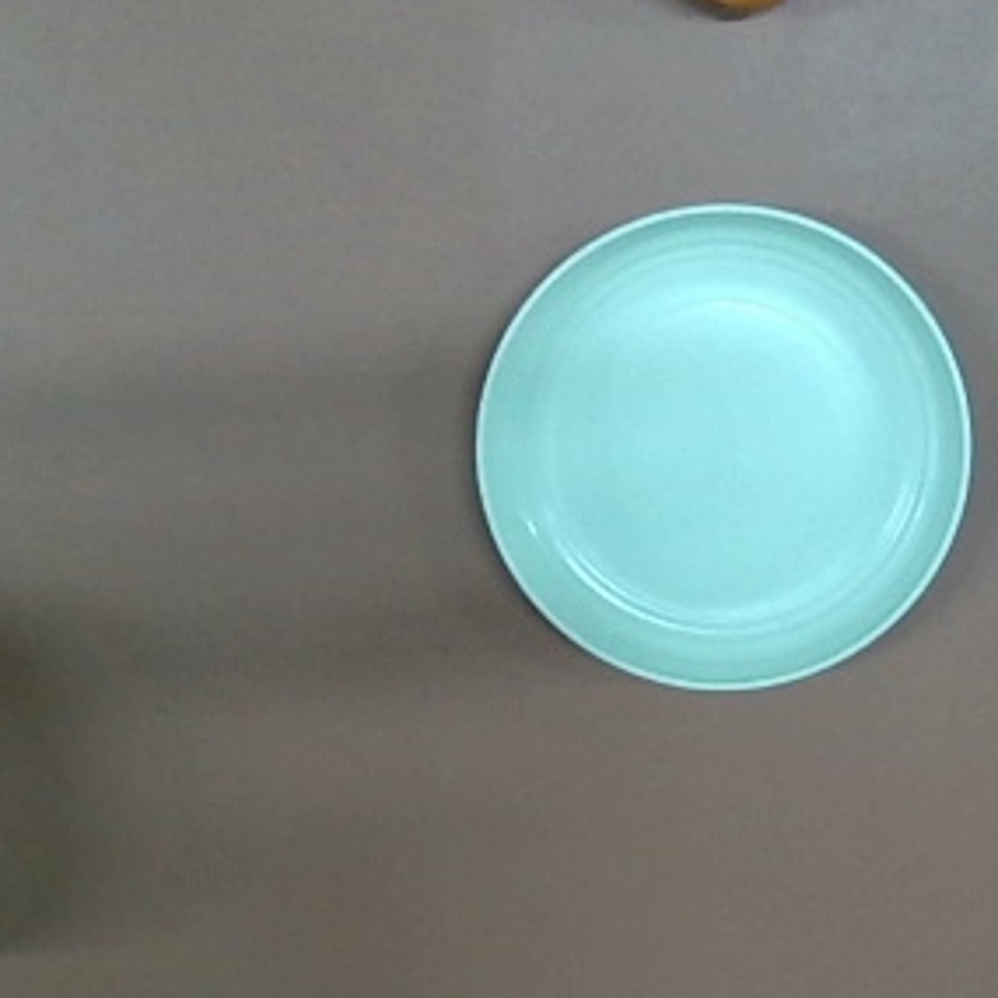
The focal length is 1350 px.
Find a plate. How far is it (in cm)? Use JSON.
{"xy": [723, 449], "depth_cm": 55.9}
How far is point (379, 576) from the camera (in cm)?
58.2
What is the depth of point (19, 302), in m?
0.554
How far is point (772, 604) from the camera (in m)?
0.574
